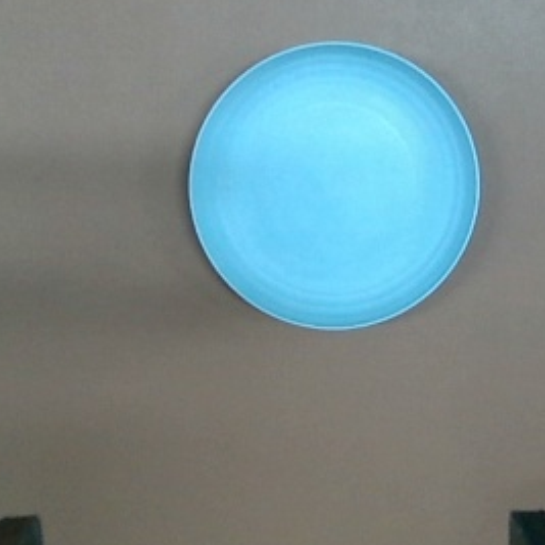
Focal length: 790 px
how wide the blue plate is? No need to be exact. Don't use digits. Two hundred one millimetres.
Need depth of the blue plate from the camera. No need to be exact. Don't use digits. Five hundred sixty-two millimetres.
